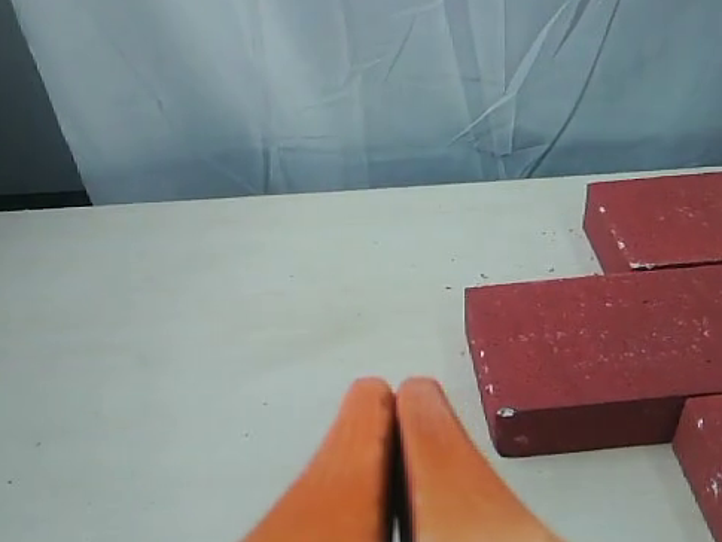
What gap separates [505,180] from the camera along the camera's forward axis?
2.569ft

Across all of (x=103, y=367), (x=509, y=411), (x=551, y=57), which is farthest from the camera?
(x=551, y=57)

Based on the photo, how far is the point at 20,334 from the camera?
614 mm

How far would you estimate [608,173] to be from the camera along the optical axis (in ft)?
2.55

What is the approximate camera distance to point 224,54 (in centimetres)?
69.6

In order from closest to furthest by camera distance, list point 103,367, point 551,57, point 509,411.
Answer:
point 509,411 < point 103,367 < point 551,57

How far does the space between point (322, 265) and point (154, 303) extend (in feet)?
0.48

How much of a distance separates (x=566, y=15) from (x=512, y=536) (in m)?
0.67

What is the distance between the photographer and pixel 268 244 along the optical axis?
2.236ft

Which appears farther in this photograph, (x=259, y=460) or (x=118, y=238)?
(x=118, y=238)

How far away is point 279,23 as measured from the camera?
0.67m

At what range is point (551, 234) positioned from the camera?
0.66 metres

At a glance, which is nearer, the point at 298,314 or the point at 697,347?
the point at 697,347

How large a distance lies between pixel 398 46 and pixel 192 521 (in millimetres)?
450

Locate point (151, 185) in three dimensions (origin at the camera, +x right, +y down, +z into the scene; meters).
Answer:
(-0.226, -0.093, 0.796)

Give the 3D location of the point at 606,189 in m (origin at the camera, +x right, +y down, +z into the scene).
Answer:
(0.212, -0.070, 0.624)

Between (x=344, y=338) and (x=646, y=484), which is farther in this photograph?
(x=344, y=338)

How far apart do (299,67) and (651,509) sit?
0.49 metres

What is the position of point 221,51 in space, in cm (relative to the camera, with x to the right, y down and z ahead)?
(-13.3, -20.8, 69.4)

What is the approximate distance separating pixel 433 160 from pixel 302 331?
27.3 centimetres

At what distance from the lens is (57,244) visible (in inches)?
27.79

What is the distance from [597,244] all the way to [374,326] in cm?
20.6

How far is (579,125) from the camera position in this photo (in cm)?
74.0
